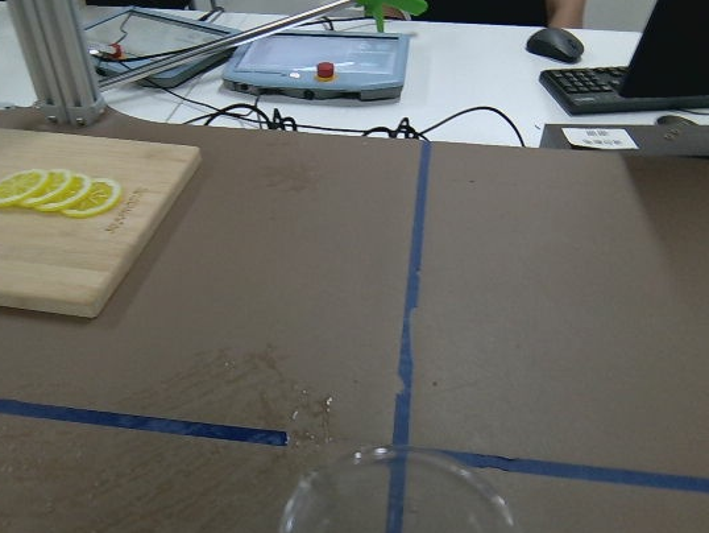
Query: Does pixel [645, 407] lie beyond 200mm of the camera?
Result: yes
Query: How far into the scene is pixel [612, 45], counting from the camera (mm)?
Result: 1163mm
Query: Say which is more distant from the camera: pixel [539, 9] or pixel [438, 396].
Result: pixel [539, 9]
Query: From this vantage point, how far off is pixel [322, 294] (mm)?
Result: 486mm
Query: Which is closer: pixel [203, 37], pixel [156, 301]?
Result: pixel [156, 301]
